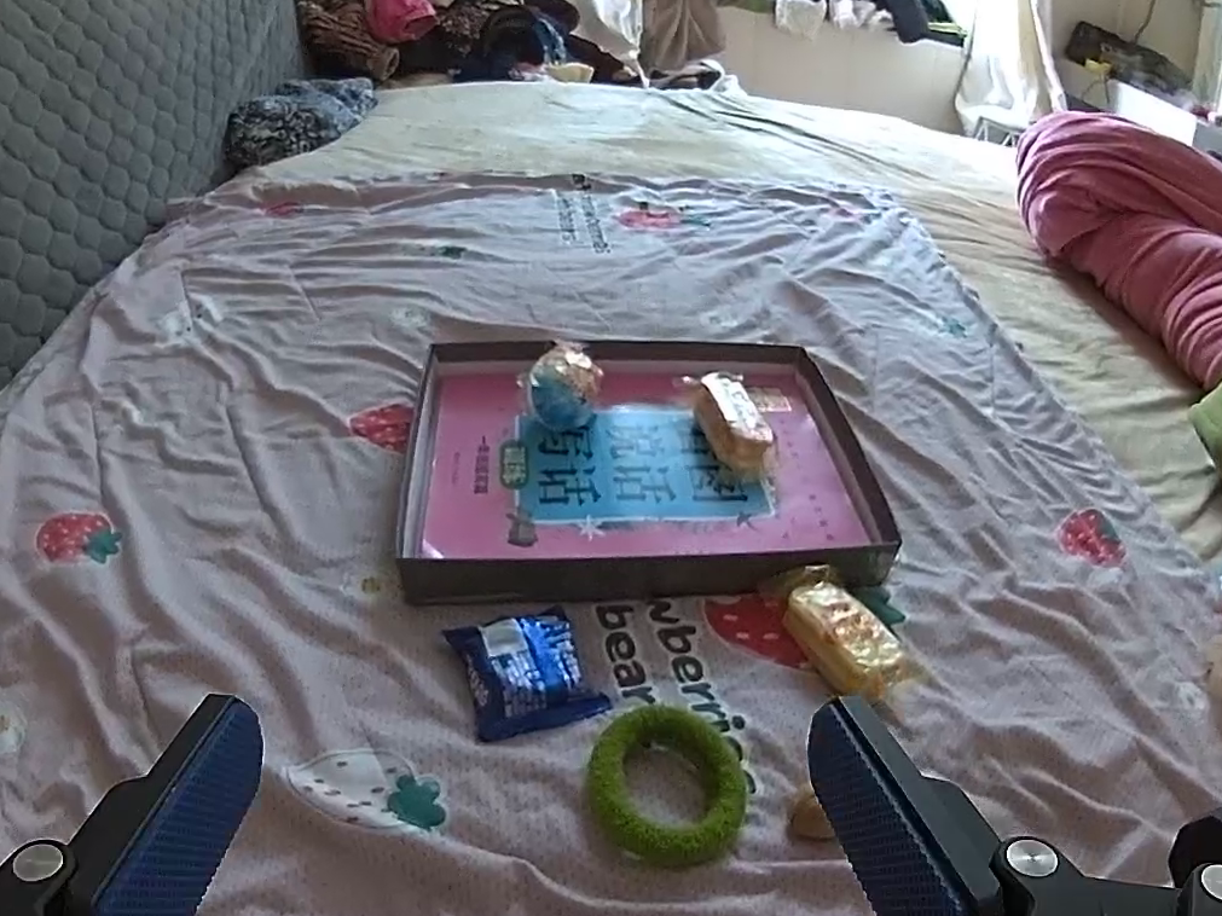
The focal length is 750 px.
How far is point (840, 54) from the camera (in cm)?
238.9
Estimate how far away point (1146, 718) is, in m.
0.321
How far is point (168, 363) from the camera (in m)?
0.604
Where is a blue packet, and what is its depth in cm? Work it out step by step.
Location: (523, 670)
Edges: (512, 618), (544, 728)
Size in the image = sqrt((544 - 512)**2 + (728 - 618)**2) = 115 px
Physical size ~ 6.1 cm
Depth = focal length * physical size / size in the image = 750 * 6.1 / 115 = 39.8 cm
